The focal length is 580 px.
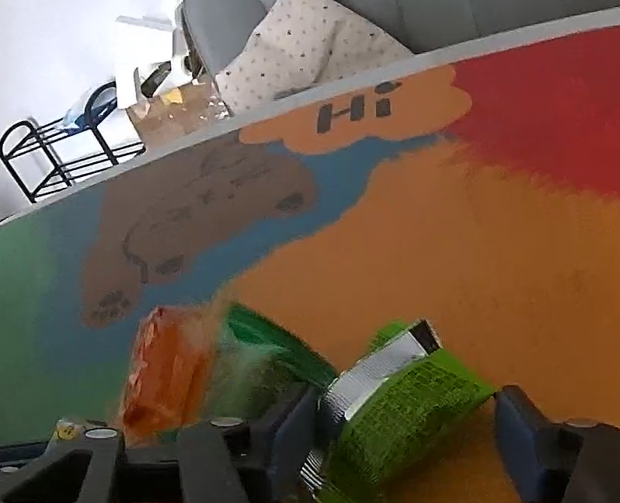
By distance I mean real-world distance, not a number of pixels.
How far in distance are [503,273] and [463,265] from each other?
18 mm

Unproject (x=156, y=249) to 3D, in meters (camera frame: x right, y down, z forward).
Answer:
(-0.089, -0.001, 0.329)

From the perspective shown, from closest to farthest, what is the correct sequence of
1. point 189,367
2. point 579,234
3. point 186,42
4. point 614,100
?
point 579,234
point 189,367
point 614,100
point 186,42

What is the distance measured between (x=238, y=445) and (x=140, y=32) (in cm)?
171.9

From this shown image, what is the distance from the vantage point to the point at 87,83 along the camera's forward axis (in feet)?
6.750

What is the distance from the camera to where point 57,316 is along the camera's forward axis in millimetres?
323

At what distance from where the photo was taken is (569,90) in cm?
28.3

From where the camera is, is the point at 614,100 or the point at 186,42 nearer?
the point at 614,100

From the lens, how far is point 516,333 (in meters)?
0.183

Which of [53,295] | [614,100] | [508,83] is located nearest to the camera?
[614,100]

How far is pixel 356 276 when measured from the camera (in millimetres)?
238

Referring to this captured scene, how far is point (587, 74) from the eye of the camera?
0.948ft

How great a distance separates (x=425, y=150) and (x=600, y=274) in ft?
0.426

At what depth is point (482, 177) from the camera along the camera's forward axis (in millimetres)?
255

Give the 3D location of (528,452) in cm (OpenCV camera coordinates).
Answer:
(3.9, 3.7, 9.5)

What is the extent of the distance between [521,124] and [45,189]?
2.427 meters

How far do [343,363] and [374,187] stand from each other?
0.353 feet

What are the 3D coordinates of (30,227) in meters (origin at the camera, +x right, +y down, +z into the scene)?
(-0.247, -0.022, 0.467)

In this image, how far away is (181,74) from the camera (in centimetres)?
176.0

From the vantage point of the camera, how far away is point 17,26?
6.325 feet

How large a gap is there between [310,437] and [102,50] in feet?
7.013

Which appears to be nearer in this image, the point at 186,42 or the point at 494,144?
the point at 494,144

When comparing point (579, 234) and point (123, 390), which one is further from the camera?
point (123, 390)
